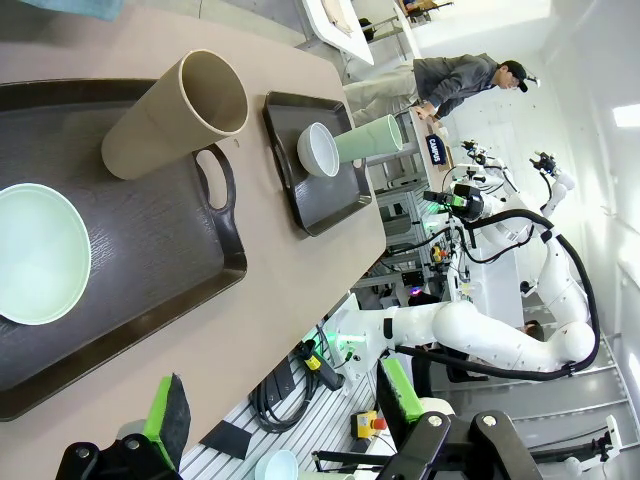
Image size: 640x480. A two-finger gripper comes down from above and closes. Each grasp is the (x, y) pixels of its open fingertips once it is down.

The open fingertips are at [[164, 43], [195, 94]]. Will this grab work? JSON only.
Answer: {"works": true}

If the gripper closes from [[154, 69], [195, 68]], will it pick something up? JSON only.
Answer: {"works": false, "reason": "finger_hits_object"}

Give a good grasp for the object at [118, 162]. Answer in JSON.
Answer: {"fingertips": [[154, 68], [197, 156]]}

